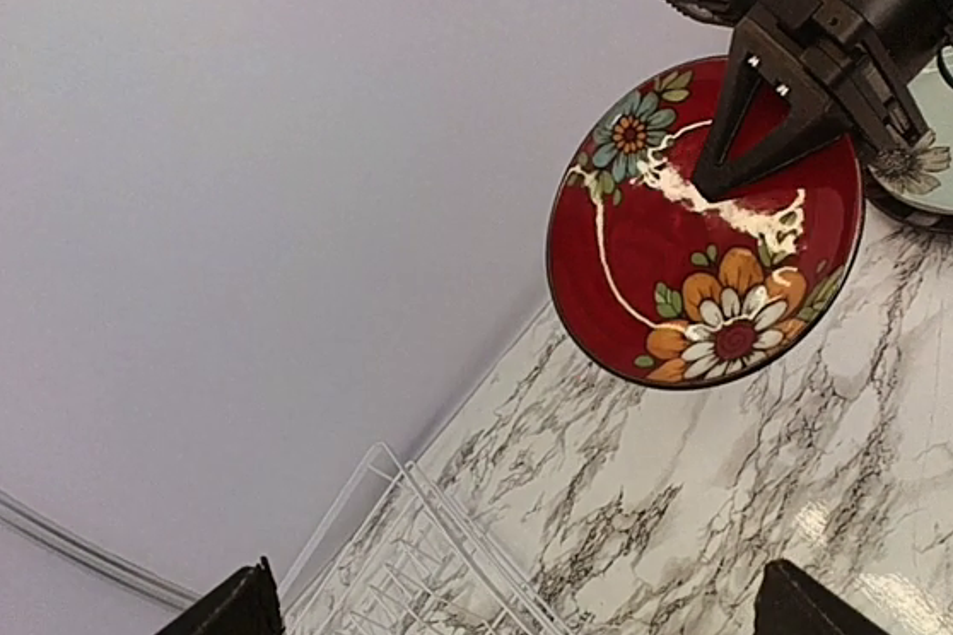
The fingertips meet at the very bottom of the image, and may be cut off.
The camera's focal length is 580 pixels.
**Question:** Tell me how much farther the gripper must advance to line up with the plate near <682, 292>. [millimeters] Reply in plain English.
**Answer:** The along-axis distance from the fingertips to the plate near <682, 292> works out to 163 millimeters.

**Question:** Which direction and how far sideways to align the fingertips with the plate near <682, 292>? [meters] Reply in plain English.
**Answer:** Lining my fingers up with the plate near <682, 292> takes a sideways move of 0.074 meters right.

